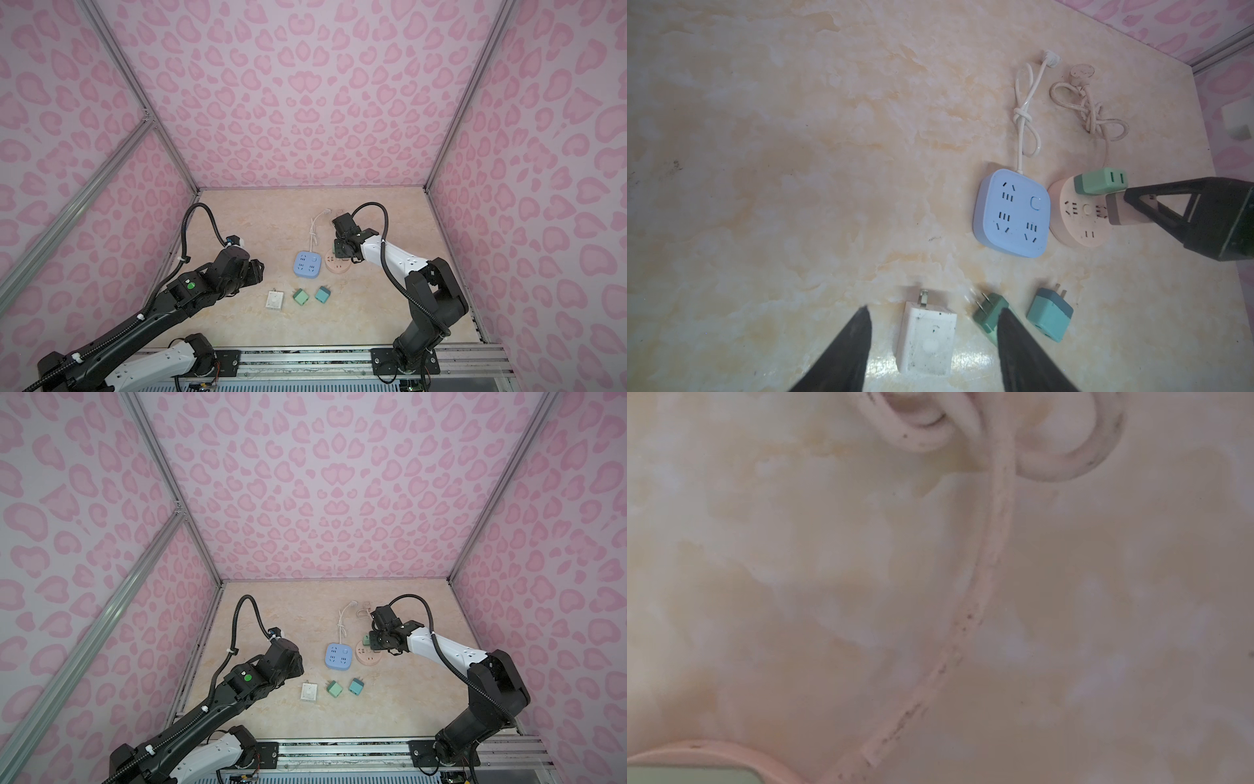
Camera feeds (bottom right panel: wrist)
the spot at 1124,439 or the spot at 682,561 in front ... spot at 682,561
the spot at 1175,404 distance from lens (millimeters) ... 210
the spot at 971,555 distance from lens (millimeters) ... 185
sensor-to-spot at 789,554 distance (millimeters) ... 170
